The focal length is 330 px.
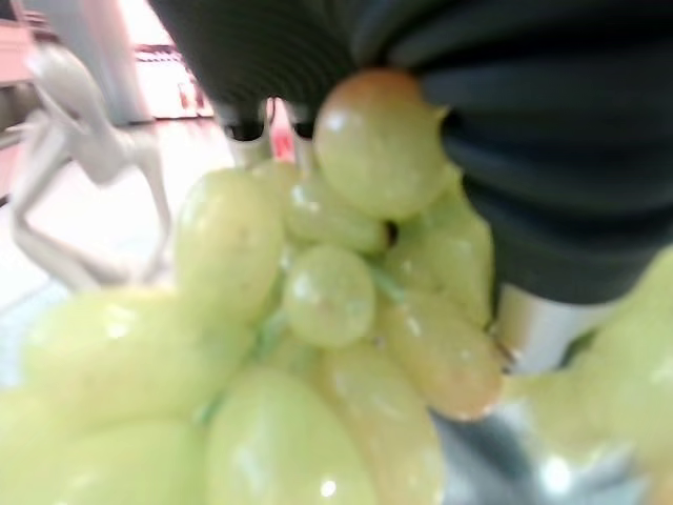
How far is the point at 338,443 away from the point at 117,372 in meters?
0.062

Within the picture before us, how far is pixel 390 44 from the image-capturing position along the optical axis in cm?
6.4

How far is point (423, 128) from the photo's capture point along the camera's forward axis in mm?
65

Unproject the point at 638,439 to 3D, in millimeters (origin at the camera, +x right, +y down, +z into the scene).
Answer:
(80, 47, 89)

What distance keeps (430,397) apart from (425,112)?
0.077 metres

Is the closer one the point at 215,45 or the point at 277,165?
the point at 215,45

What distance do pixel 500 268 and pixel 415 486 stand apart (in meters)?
0.065

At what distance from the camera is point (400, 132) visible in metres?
0.067

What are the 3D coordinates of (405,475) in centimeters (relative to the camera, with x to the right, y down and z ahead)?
(1.7, 5.9, 9.4)

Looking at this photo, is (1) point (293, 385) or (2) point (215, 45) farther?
(1) point (293, 385)

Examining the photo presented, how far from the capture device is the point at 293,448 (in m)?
0.093

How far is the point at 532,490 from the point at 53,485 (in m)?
0.213

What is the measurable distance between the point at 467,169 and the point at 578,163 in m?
0.019

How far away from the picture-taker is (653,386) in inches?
3.48

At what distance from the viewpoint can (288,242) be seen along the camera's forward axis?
0.379ft

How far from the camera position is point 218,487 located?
9.3 centimetres

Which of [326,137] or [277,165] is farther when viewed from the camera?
[277,165]

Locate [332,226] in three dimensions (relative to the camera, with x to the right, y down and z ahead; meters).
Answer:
(-0.004, -0.015, 0.114)

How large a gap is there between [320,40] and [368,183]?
0.036 m

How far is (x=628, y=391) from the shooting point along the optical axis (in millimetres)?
86

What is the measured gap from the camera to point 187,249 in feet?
0.274
